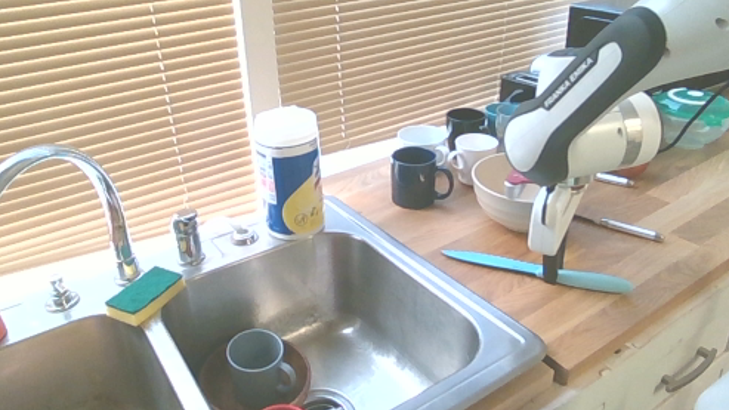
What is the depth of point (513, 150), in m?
0.673
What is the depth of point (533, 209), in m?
0.760
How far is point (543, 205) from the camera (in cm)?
73.9
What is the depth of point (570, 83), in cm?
58.6
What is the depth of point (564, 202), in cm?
76.4
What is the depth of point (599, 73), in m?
0.551
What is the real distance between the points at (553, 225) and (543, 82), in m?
0.184
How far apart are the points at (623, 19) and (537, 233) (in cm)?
32.8
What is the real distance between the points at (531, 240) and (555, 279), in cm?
13.0
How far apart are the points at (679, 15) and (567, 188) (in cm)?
33.7
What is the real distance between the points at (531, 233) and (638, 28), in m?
0.336
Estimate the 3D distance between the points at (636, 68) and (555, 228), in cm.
29.1
